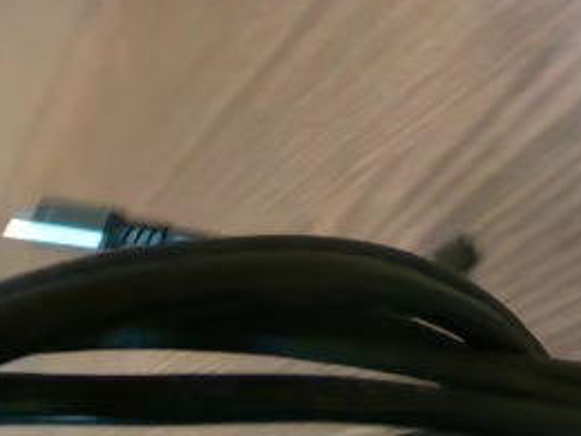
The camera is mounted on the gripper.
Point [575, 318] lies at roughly 31 cm from the camera.
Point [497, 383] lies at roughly 9 cm from the camera.
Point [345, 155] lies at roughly 39 cm from the camera.
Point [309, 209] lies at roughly 42 cm from the camera.
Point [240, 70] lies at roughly 44 cm from the camera.
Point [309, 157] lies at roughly 41 cm from the camera.
